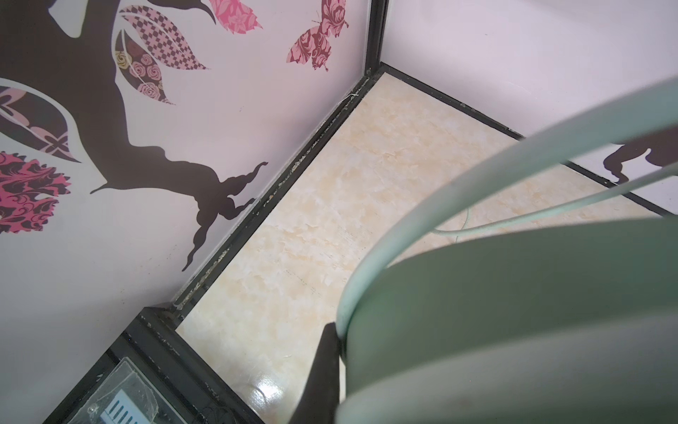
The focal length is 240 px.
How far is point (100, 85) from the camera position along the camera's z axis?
0.731 ft

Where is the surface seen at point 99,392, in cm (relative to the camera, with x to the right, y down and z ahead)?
(-37.9, 27.8, 36.9)

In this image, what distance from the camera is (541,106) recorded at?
517 mm

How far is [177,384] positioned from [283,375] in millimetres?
166

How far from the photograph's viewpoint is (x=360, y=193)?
19.71 inches

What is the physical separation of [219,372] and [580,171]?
32.14 inches

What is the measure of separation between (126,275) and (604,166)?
0.94 meters

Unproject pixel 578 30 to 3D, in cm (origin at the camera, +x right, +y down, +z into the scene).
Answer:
(40.3, -27.2, 40.4)

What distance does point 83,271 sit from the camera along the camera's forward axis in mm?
299

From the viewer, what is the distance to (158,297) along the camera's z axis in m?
0.44

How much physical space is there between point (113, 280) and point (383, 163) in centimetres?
49.8

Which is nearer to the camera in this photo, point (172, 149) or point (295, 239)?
point (172, 149)

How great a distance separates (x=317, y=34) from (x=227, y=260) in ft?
1.43

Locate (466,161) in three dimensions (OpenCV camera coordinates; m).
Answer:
(0.277, -0.083, 0.532)

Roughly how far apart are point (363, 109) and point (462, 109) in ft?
0.82

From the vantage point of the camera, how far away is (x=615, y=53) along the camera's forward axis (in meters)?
0.40

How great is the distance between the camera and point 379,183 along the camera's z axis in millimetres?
509

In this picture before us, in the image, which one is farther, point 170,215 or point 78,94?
point 170,215

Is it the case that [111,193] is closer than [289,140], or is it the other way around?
[111,193]

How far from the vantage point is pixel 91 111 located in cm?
22.7

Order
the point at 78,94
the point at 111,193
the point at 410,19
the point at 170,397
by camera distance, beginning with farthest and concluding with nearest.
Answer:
the point at 410,19 → the point at 170,397 → the point at 111,193 → the point at 78,94

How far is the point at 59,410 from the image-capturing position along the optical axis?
0.36 meters

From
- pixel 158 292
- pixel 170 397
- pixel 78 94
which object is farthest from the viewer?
pixel 158 292
